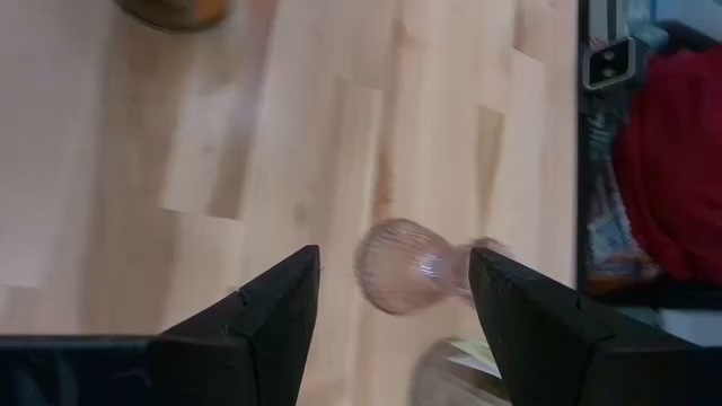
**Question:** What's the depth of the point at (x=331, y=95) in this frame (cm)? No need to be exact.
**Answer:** Close to 26 centimeters.

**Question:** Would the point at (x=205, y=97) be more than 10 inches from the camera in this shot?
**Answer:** No

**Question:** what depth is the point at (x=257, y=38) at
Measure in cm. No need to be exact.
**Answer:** That's 24 centimeters.

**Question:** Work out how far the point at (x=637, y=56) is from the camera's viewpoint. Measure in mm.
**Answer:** Somewhere near 328 millimeters.

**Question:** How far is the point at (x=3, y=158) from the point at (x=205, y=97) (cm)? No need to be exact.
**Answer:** Estimated: 10 centimeters.

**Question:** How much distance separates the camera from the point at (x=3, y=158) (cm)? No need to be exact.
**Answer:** Estimated at 18 centimeters.

